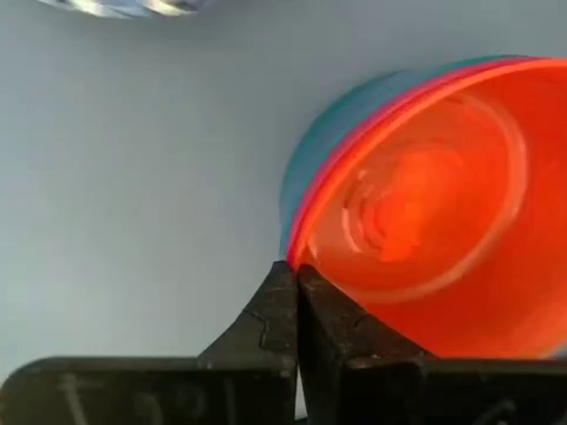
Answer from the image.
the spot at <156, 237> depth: 187 mm.
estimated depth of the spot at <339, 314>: 74 mm.
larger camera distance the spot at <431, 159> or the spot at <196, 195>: The spot at <196, 195>.
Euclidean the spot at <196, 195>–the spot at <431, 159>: 101 mm.
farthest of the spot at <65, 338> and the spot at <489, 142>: The spot at <65, 338>.
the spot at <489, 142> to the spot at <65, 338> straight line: 243 mm.
